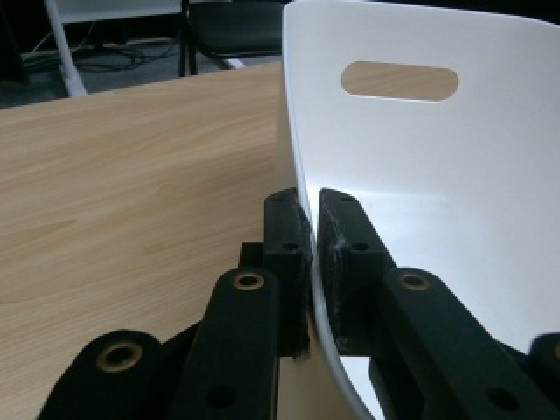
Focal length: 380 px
1. Estimate how far from the lens pixel (x=2, y=53) is.
about 131.2 centimetres
2. Estimate how far from the lens pixel (x=77, y=308) is.
about 22.8 centimetres
3. Estimate how far from the lens pixel (x=356, y=81) is.
about 50.7 centimetres
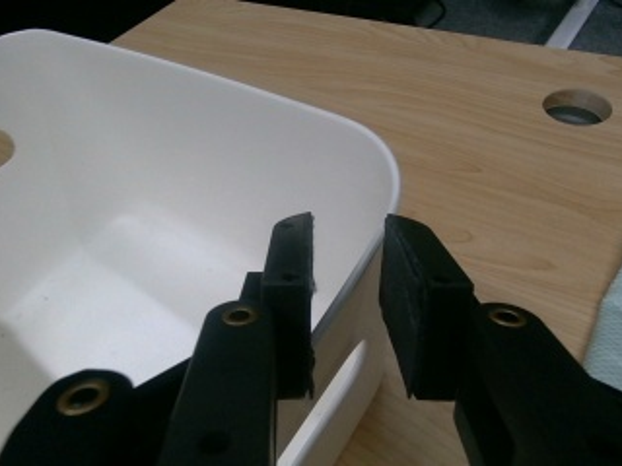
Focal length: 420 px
4. Estimate how far from the lens pixel (x=422, y=193) is.
about 31.1 centimetres
5. Estimate how far from the lens pixel (x=195, y=181) is.
about 24.5 centimetres
6. Estimate how far from the lens pixel (x=512, y=28) is.
about 154.4 centimetres
